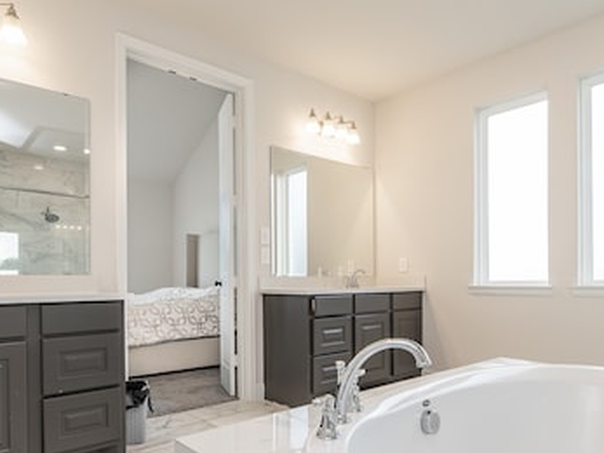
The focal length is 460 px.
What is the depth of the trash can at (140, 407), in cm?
244.9
